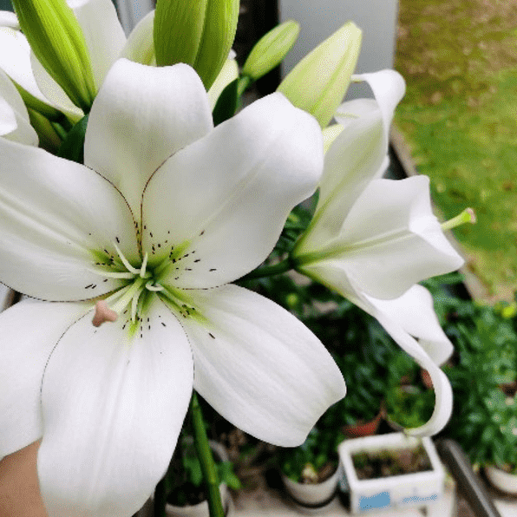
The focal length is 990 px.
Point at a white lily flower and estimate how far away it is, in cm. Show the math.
Position in the image: (379, 231)
Endpoints: (348, 103), (423, 434)
Span in the image = sqrt((423 - 348)**2 + (434 - 103)**2) = 339 px
True span ~ 15.3 cm
Distance = focal length * true span / span in the image = 990 * 15.3 / 339 = 44.7 cm
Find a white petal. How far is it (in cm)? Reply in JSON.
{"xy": [111, 418], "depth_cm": 41.7}
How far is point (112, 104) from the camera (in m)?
0.412
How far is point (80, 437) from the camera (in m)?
0.415
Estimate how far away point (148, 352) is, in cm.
43.5
